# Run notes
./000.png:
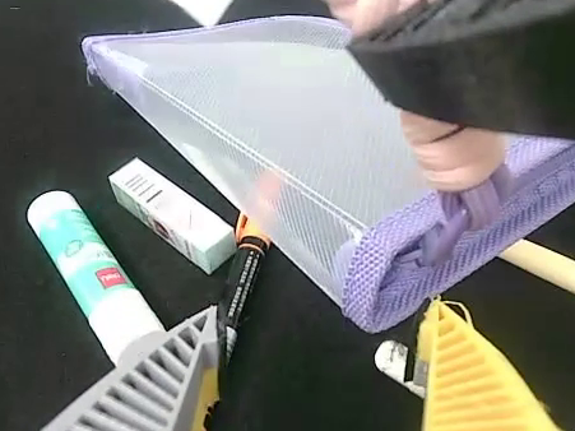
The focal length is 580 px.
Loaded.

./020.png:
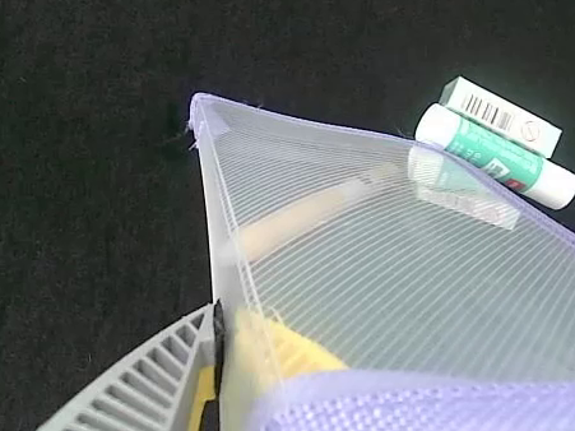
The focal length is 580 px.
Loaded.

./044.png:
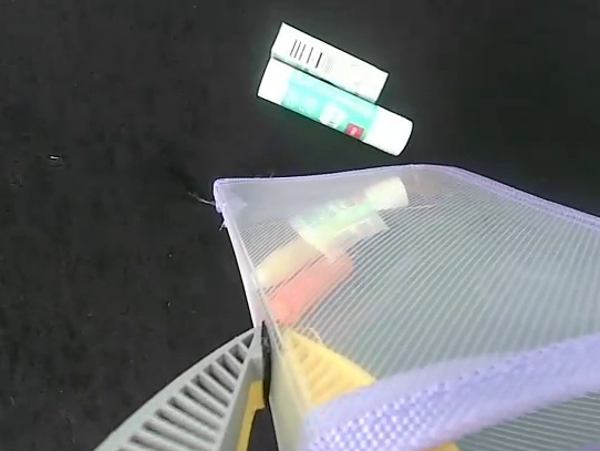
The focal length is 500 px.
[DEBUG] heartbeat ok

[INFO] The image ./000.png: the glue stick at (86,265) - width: 2 cm
